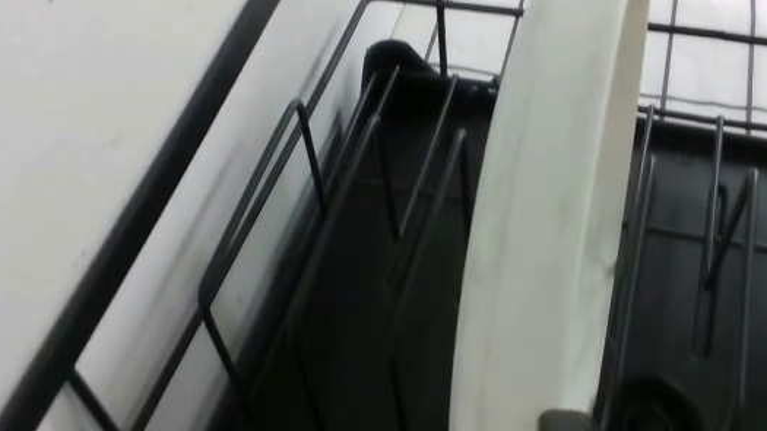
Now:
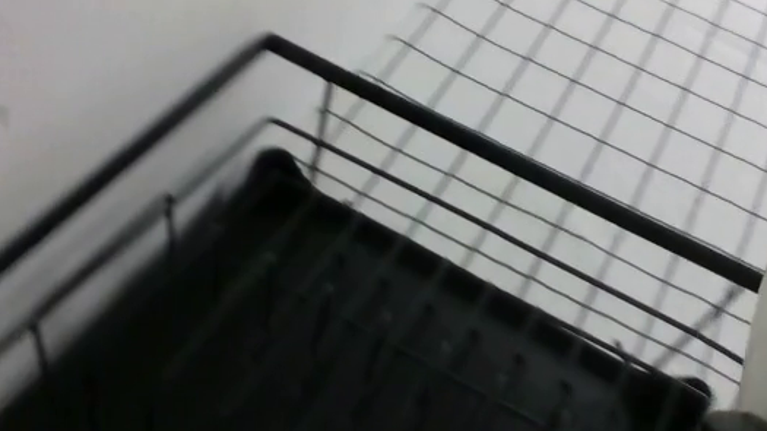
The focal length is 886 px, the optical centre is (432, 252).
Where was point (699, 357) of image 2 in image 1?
out of view
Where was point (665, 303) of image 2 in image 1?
out of view
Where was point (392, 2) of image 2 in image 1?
out of view
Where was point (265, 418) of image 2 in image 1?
hidden
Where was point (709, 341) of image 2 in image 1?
out of view
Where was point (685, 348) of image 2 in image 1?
out of view
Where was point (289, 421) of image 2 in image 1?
hidden
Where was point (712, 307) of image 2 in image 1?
out of view
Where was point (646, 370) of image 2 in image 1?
out of view
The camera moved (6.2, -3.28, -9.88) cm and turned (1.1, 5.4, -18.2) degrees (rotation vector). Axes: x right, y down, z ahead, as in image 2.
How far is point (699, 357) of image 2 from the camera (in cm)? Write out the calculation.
Same point in image 1: out of view, so can't triangulate
Depth ≈ 54.8 cm
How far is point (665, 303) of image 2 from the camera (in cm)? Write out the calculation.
Same point in image 1: out of view, so can't triangulate
Depth ≈ 56.7 cm
